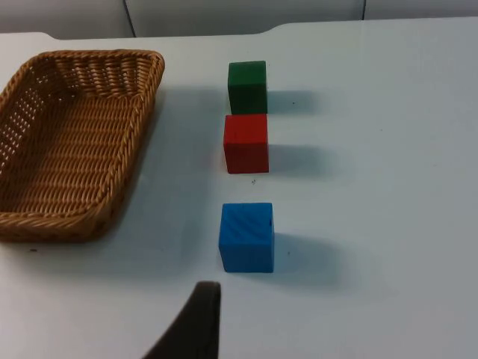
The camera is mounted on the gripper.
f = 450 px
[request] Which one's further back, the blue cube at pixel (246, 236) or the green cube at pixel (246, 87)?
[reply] The green cube
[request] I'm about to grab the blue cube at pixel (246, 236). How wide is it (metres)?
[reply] 0.050m
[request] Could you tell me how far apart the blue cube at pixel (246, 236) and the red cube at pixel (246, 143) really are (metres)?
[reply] 0.127m
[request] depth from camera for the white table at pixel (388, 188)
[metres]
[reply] 0.510m
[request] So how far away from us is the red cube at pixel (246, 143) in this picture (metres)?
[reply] 0.502m
